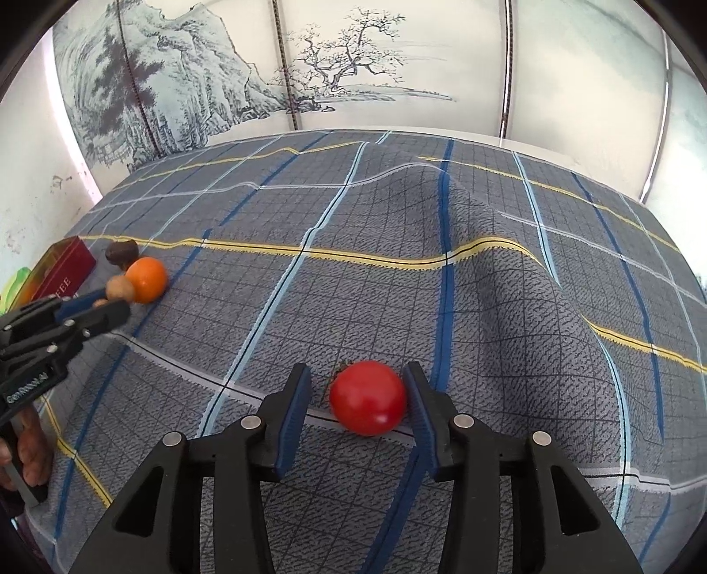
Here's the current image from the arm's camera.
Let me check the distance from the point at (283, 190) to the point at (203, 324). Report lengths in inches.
6.8 inches

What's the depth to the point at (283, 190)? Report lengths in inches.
10.5 inches

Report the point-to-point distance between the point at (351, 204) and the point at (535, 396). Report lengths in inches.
8.1 inches

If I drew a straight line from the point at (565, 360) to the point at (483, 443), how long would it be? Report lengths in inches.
2.0 inches

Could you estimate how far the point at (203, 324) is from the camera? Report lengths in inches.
6.2 inches

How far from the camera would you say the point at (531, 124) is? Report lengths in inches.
15.9 inches

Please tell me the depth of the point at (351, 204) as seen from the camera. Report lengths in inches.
9.1 inches

